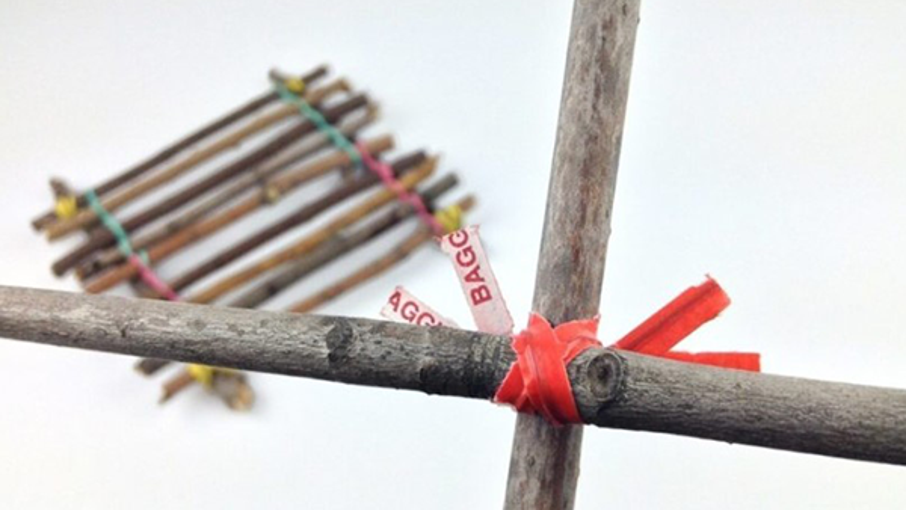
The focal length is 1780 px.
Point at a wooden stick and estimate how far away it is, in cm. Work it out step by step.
Location: (323, 255)
Opposite edges: (136, 367), (456, 180)
Size in the image = sqrt((456 - 136)^2 + (367 - 180)^2) = 371 px
Real size: about 12.5 cm
Distance from the camera = focal length * real size / size in the image = 1780 * 12.5 / 371 = 60.0 cm
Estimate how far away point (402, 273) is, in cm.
60.1
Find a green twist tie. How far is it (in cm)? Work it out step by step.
Location: (320, 124)
Opposite edges: (275, 82), (361, 160)
Size in the image = sqrt((361 - 275)^2 + (160 - 82)^2) = 116 px
Real size: about 4.0 cm
Distance from the camera = focal length * real size / size in the image = 1780 * 4.0 / 116 = 61.4 cm
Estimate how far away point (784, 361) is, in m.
0.558
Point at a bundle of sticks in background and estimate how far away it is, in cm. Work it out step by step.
Location: (254, 211)
Opposite edges: (55, 269), (435, 157)
Size in the image = sqrt((435 - 55)^2 + (269 - 157)^2) = 396 px
Real size: about 13.5 cm
Distance from the camera = focal length * real size / size in the image = 1780 * 13.5 / 396 = 60.7 cm
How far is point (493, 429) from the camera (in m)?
0.580
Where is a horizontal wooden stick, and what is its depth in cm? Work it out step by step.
Location: (203, 186)
Opposite edges: (52, 267), (366, 98)
Size in the image = sqrt((366 - 52)^2 + (267 - 98)^2) = 357 px
Real size: about 12.1 cm
Distance from the camera = focal length * real size / size in the image = 1780 * 12.1 / 357 = 60.3 cm
